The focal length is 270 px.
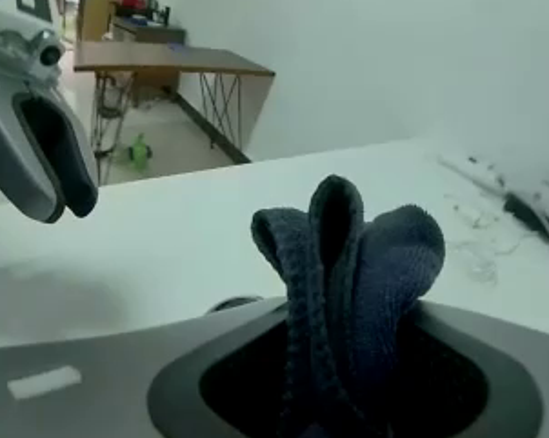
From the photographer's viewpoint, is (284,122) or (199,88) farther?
(199,88)

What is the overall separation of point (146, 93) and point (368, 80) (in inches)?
95.46

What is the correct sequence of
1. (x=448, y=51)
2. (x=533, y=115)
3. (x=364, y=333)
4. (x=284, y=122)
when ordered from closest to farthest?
1. (x=364, y=333)
2. (x=533, y=115)
3. (x=448, y=51)
4. (x=284, y=122)

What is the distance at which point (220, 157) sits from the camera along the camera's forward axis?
211.9 cm

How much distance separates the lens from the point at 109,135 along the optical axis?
6.576 feet

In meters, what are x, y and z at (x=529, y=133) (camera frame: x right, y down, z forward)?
(0.780, -0.239, 0.583)

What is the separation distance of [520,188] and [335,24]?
41.34 inches

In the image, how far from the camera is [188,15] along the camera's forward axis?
6.743 feet

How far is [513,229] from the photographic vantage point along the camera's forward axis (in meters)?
0.483

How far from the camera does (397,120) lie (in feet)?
3.143

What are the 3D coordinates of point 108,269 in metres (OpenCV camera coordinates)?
(-0.184, 0.060, 0.305)

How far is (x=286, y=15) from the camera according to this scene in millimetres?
1251

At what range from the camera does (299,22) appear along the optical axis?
1201 mm

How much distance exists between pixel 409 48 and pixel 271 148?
3.331 ft

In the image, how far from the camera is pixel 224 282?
323 mm

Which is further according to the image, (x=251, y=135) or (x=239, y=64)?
(x=251, y=135)

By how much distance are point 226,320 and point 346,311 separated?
0.128ft
